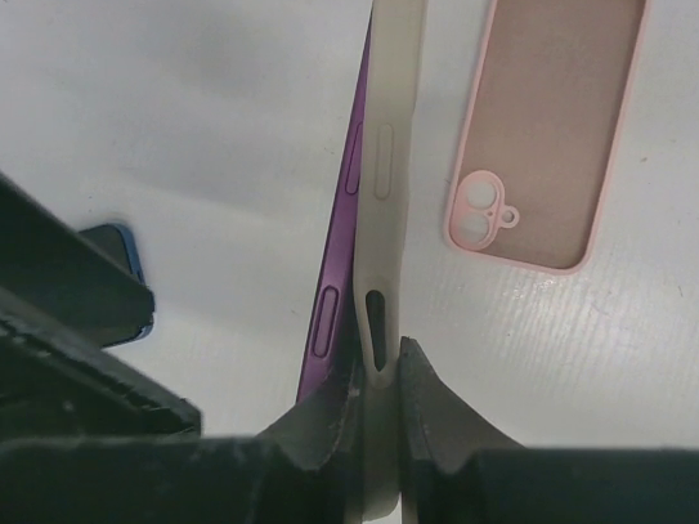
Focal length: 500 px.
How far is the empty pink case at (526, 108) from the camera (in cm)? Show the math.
True size ≈ 7.4 cm
Edges: (473, 96), (618, 130)
Size in the image = √((618 − 473)² + (130 − 96)²) = 149 px
Depth = focal length × true size / size in the image = 500 × 7.4 / 149 = 24.8 cm
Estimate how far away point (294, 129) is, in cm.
27.5
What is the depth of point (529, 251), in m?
0.258
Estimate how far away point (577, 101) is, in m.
0.250
